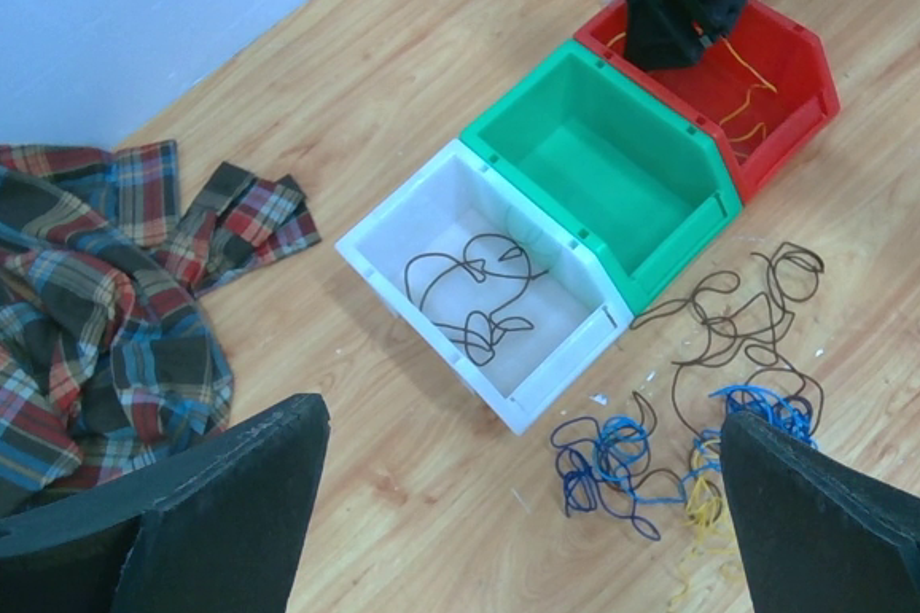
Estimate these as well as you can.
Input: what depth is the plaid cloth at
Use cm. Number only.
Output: 51.2
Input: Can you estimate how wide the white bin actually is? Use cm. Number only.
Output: 11.8
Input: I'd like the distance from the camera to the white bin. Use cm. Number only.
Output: 54.7
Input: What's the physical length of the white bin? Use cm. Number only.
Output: 18.4
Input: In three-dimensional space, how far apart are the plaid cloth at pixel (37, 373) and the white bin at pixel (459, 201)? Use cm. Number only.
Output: 34.4
